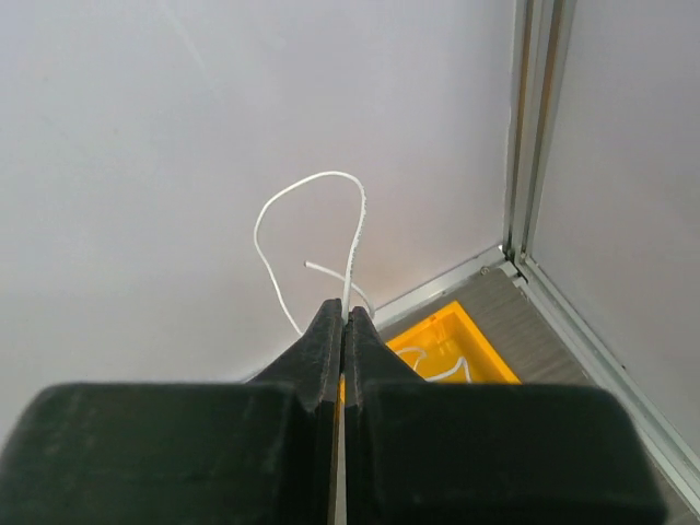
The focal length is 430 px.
Camera distance of point [113, 491]?
Answer: About 3.0 cm
Which is the more faraway one, point [627, 58] or point [237, 506]?
Answer: Point [627, 58]
i need the depth for point [82, 187]
Answer: About 30.4 cm
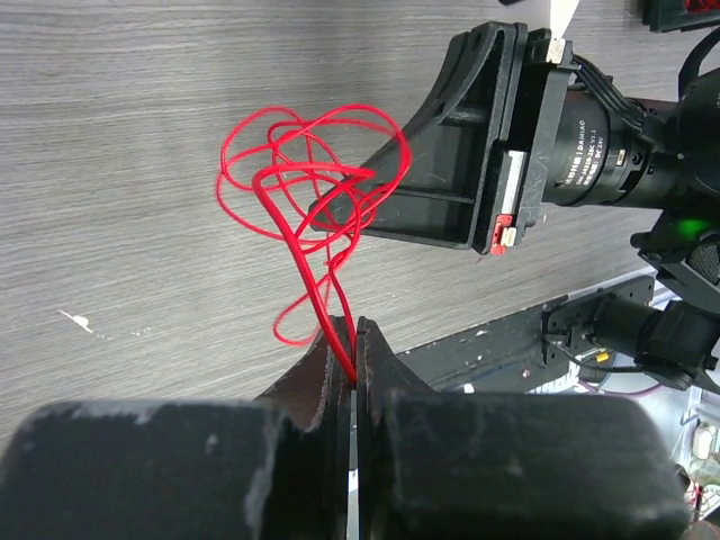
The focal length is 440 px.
Camera distance of point [617, 250]?
Answer: About 53.5 cm
Which is the more faraway one, point [437, 258] or point [385, 25]?
Answer: Point [437, 258]
i need the depth for point [548, 52]
Answer: About 17.4 cm
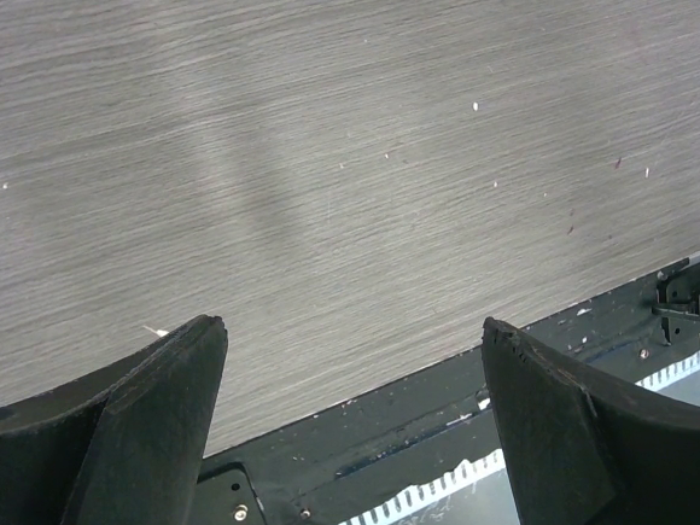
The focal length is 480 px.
Camera distance of point [170, 390]?
Answer: About 10.6 cm
Which is the more faraway one, point [559, 248] or point [264, 204]?
Answer: Point [559, 248]
i need the depth for point [694, 155]
Answer: About 42.8 cm
